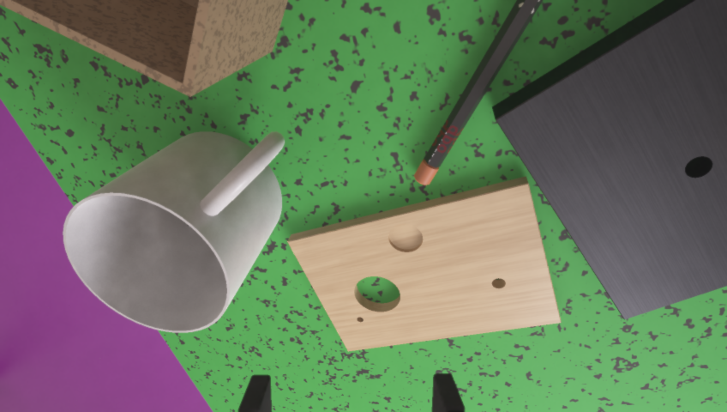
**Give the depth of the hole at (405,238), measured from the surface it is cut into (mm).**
3

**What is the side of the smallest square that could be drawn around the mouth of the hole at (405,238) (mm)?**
22

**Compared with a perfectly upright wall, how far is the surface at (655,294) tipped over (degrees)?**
90

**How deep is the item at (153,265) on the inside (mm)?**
80

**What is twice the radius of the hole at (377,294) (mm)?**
33

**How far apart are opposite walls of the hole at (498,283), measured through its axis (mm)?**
9

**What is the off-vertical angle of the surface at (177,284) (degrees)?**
1

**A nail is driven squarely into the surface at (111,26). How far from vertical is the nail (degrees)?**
90

